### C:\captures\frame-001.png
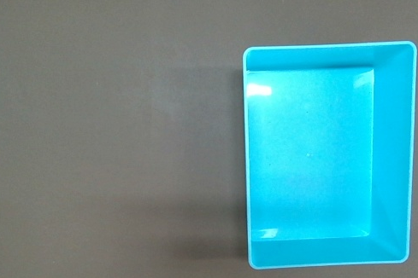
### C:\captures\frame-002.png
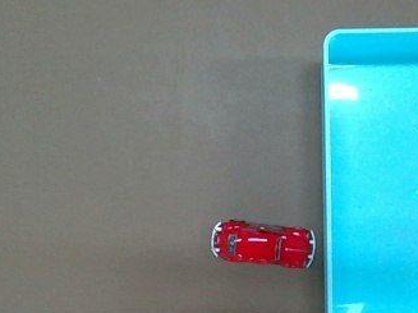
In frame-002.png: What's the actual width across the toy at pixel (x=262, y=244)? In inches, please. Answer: 1.7 inches
